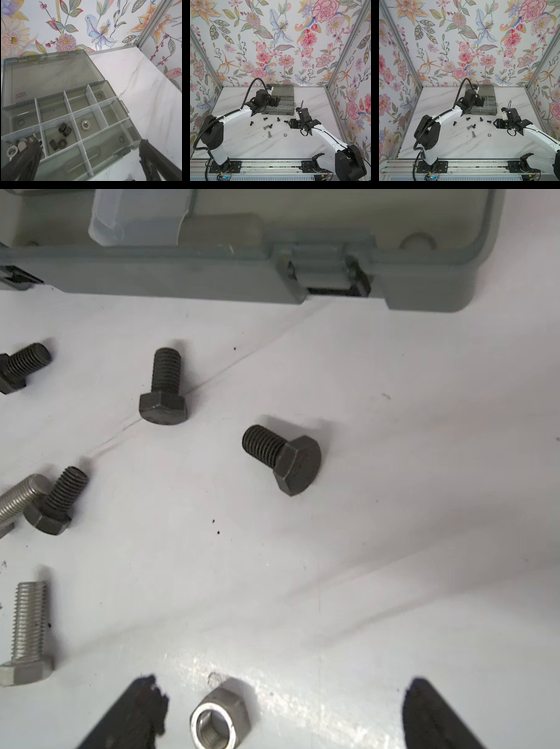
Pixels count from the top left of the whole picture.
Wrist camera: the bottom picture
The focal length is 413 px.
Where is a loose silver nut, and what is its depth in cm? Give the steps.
Position in the image: (221, 725)
Opposite edges: (197, 706), (241, 742)
Apparent size = sqrt((241 - 197)**2 + (742 - 706)**2) = 57 px
True size ~ 2.4 cm
Depth = focal length * true size / apparent size = 413 * 2.4 / 57 = 17.4 cm
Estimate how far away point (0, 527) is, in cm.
24.7
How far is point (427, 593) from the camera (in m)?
0.163
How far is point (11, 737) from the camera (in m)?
0.246
